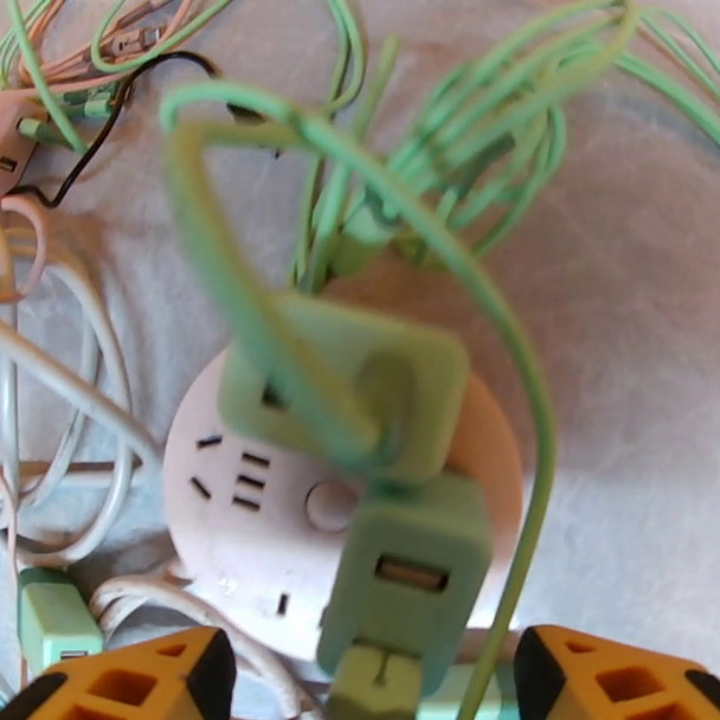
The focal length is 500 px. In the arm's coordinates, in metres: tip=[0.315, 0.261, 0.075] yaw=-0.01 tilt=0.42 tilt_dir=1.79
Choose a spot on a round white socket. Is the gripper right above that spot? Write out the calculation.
Round white socket: at (239, 509)
Going straight down, the gripper lands at: (384, 633)
Error right in the picture: about -0.043 m
Error up in the picture: about 0.013 m
Picture right, in the arm's axes = (cos(yaw), sin(yaw)) = (cos(-0.01), sin(-0.01)) = (1.000, -0.010)
Picture up, in the arm's axes = (-sin(yaw), cos(yaw)) = (0.010, 1.000)
Move = error right * picture right + error up * picture up = -0.043 * (1.000, -0.010) + 0.013 * (0.010, 1.000) = (-0.043, 0.013) m
Target = tip + move = (0.315, 0.261) + (-0.043, 0.013) = (0.272, 0.274) m
Distance to move = sqrt((-0.043)^2 + 0.013^2) = 0.045 m
Lined up (within 0.02 m)? 0.045 >= 0.02, so no
